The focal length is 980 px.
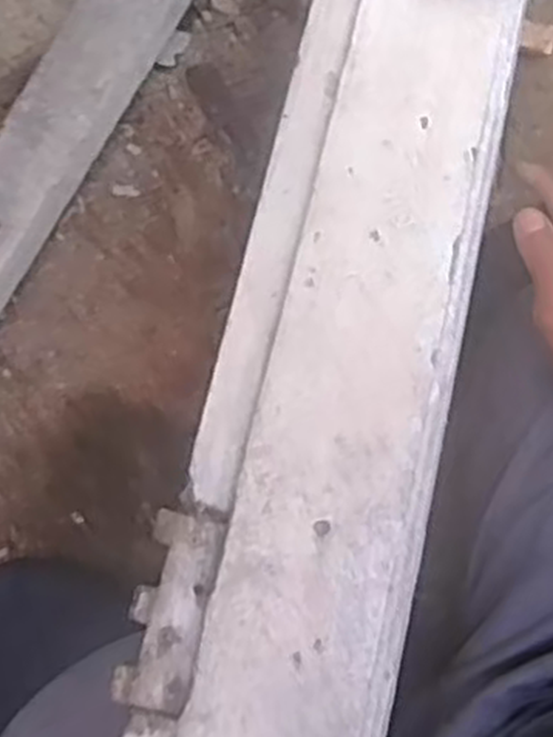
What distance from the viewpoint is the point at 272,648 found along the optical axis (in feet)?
1.713

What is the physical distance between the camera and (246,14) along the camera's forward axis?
0.757 m

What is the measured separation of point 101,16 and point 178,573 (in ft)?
1.282

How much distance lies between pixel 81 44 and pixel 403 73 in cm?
24.2

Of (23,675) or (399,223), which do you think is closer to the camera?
(399,223)

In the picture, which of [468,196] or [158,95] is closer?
[468,196]

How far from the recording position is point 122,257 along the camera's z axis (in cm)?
75.6

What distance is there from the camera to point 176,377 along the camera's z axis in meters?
0.757

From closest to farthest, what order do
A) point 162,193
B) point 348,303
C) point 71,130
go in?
point 348,303 < point 71,130 < point 162,193

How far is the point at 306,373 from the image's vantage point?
55.3 cm

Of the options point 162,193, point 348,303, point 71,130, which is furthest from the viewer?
point 162,193

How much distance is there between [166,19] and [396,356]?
12.68 inches

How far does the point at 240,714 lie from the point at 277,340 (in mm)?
198

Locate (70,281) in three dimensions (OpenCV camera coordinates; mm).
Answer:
(-154, -67, 750)

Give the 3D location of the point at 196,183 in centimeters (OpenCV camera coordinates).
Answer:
(-6.0, -14.2, 74.1)

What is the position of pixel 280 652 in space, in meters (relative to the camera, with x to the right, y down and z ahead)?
(0.003, 0.146, 0.521)

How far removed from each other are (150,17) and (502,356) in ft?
1.167

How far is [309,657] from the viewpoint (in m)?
0.518

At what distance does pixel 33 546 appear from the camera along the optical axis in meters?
0.765

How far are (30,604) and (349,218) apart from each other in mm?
391

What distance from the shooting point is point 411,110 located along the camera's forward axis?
0.579 m

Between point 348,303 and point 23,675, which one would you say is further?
point 23,675

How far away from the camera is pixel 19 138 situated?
0.679 meters
